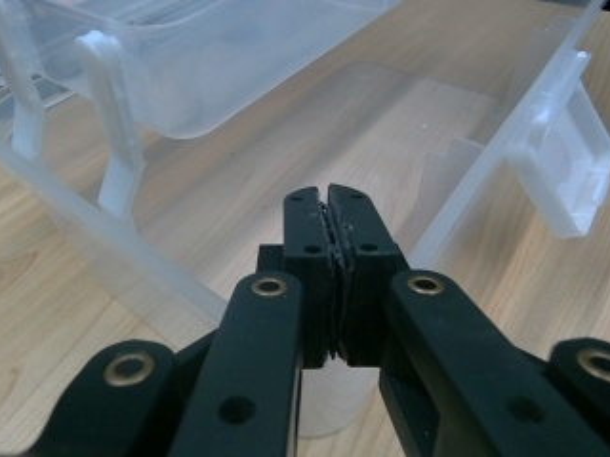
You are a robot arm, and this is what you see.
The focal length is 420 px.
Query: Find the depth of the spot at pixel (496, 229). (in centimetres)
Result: 24.9 cm
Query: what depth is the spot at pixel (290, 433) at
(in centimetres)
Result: 5.0 cm
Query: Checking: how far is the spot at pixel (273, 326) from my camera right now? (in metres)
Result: 0.066 m
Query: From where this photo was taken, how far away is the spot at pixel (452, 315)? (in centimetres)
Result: 6.8 cm
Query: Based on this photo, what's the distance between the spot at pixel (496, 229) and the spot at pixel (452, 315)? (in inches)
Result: 8.0 in
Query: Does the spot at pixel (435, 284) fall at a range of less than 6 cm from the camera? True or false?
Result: false
